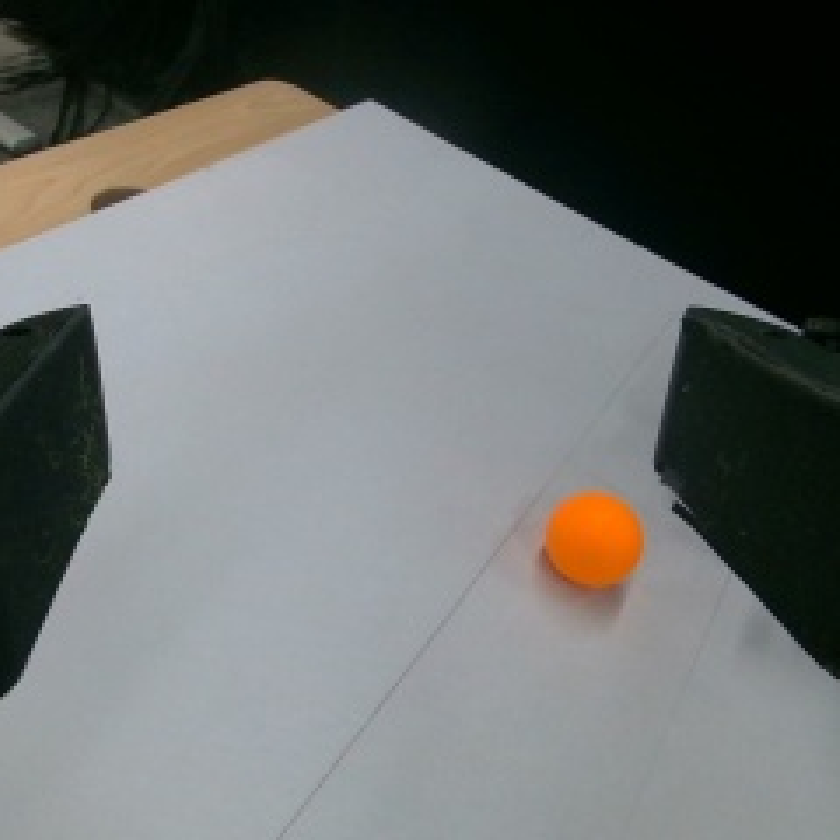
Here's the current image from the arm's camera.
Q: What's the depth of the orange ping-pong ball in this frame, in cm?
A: 31.2
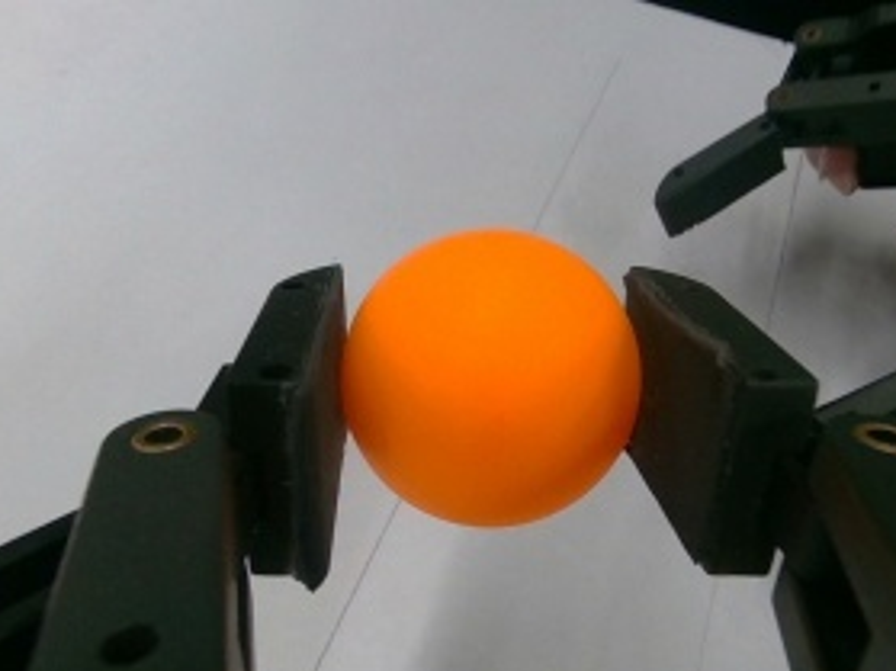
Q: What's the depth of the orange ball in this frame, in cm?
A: 7.8
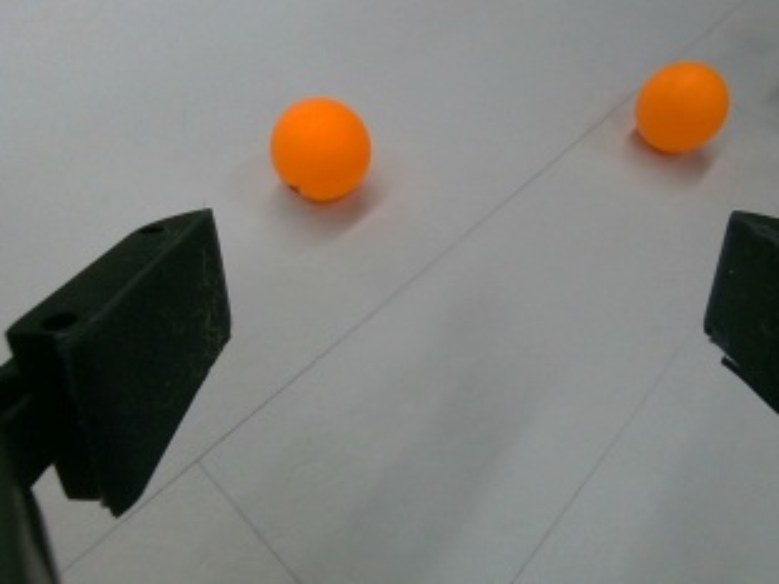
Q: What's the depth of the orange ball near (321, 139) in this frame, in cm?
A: 20.7
